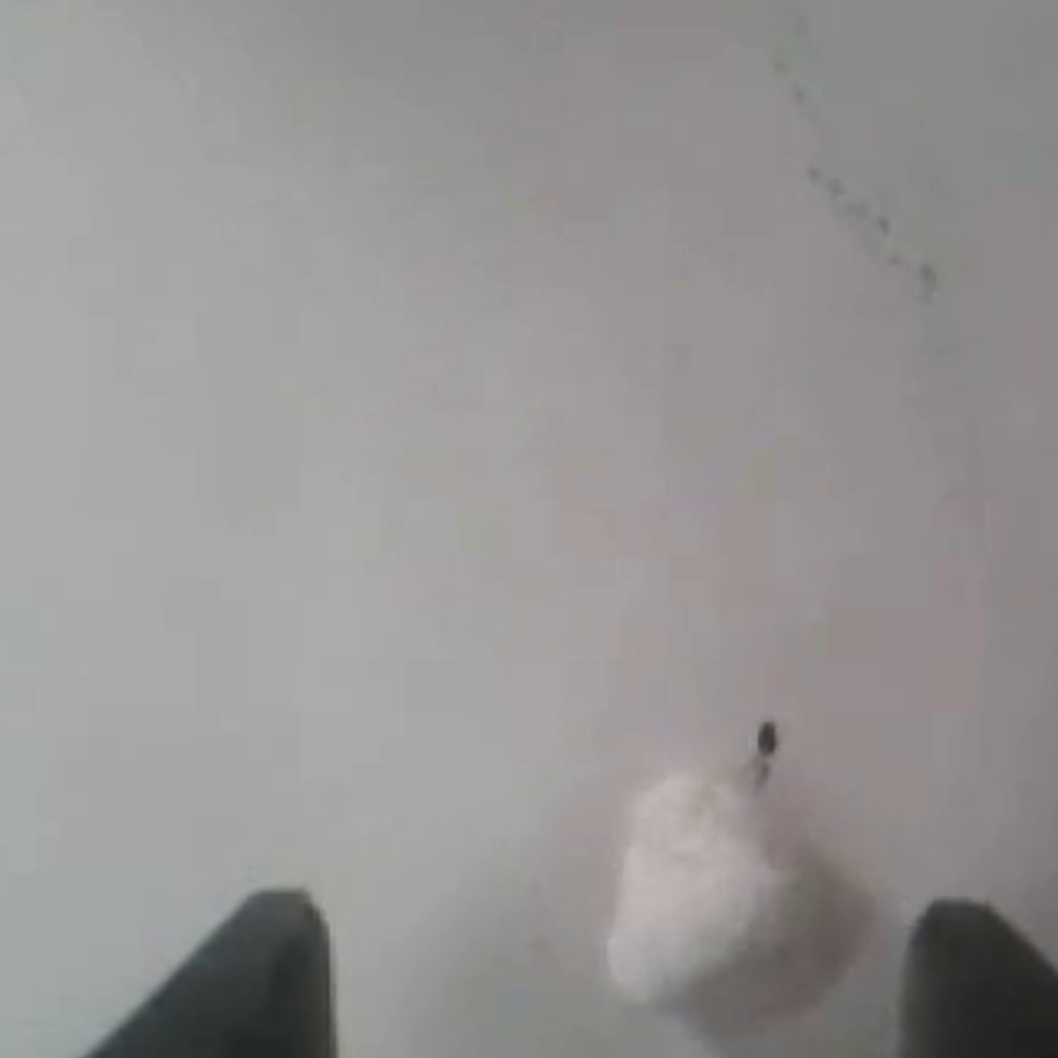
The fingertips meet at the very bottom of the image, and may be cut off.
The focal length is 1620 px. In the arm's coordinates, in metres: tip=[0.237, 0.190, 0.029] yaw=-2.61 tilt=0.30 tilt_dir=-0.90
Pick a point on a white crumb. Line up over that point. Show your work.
White crumb: pixel (706, 901)
Where the gripper would land: (611, 945)
Gap right in the image ≈ 0.008 m
Gap up in the image ≈ 0.004 m
Image right, in the arm's axes = (cos(yaw), sin(yaw)) = (cos(-2.61), sin(-2.61)) = (-0.862, -0.507)
Image up, in the arm's axes = (-sin(yaw), cos(yaw)) = (0.507, -0.862)
Move = gap right · image right + gap up · image up = 0.008 · (-0.862, -0.507) + 0.004 · (0.507, -0.862) = (-0.005, -0.008) m
Goal = tip + move = (0.237, 0.190) + (-0.005, -0.008) = (0.232, 0.182) m
Distance to move = √((-0.005)² + (-0.008)²) = 0.009 m
Lined up already (within 0.02 m)? 0.009 < 0.02, so yes
